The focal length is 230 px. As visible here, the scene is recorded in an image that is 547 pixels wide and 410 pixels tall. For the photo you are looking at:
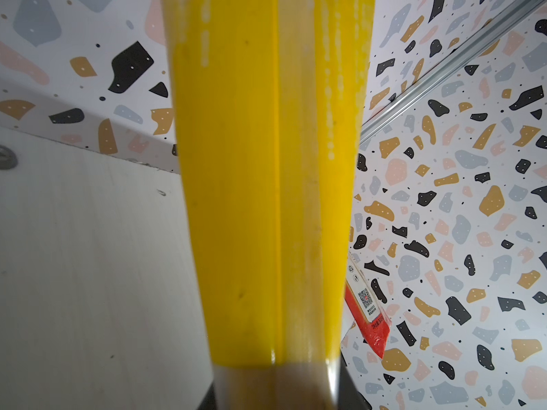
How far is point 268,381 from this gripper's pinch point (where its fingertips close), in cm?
3.5

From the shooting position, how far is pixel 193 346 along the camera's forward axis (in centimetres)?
12.9

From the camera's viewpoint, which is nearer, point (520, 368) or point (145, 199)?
point (145, 199)

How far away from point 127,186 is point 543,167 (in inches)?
27.23

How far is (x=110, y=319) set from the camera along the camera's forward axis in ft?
0.356

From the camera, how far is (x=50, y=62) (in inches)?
8.78

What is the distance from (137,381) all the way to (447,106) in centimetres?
69.5

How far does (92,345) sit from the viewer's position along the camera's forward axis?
98 millimetres

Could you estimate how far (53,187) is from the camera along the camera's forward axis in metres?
0.121

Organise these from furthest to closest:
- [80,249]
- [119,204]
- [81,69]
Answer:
[81,69] → [119,204] → [80,249]

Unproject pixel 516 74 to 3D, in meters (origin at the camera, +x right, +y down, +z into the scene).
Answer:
(0.511, -0.257, 0.463)

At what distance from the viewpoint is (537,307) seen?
0.415 metres

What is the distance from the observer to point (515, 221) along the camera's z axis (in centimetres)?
44.4

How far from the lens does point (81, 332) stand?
0.098 metres

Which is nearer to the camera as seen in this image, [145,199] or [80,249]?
[80,249]

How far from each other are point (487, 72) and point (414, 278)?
462 millimetres

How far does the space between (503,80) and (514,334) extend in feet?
1.633

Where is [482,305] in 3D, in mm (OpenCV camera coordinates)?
(448, 201, 459)

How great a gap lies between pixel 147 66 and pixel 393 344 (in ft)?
2.255

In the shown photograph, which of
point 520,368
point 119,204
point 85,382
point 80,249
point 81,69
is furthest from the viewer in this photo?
point 520,368

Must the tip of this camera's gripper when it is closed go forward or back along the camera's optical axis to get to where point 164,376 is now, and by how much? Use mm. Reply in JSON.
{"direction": "forward", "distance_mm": 18}

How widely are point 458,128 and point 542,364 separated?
475 mm

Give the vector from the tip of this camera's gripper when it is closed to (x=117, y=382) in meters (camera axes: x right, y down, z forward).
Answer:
(-0.071, 0.016, 0.004)

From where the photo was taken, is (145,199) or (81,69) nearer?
(145,199)

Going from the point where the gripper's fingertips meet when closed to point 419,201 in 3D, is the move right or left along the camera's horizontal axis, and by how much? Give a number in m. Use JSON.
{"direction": "right", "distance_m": 0.348}

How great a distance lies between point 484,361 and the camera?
44.6cm

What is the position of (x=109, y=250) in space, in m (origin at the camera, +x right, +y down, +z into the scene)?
(-0.085, 0.023, 0.124)
